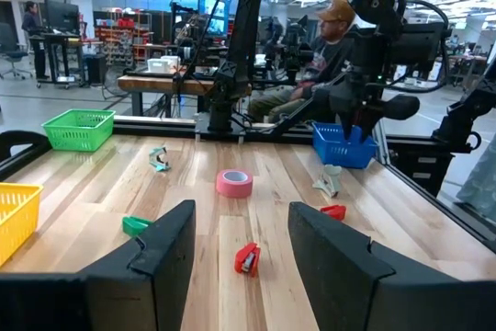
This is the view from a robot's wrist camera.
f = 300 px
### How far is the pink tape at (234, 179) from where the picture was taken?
51.2 cm.

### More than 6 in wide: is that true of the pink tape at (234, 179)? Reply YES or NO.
NO.

